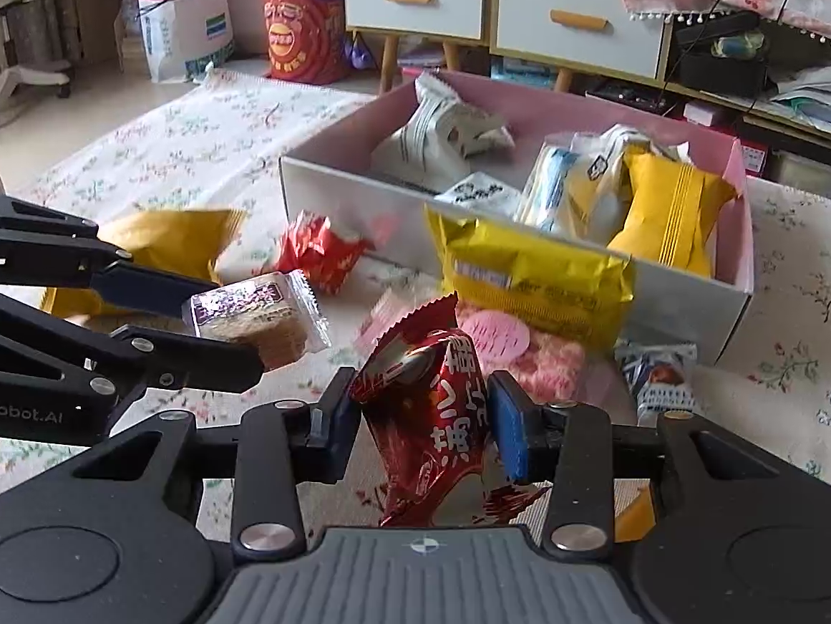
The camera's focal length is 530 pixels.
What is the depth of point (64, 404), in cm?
10.5
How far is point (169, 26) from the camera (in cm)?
145.3
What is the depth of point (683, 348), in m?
0.22
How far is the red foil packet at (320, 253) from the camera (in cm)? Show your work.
Actual size ~ 3.8 cm
Edge pixels: (283, 235), (351, 269)
Apparent size = sqrt((351 - 283)**2 + (269 - 235)**2) = 76 px
Depth = focal length * actual size / apparent size = 530 * 3.8 / 76 = 26.5 cm
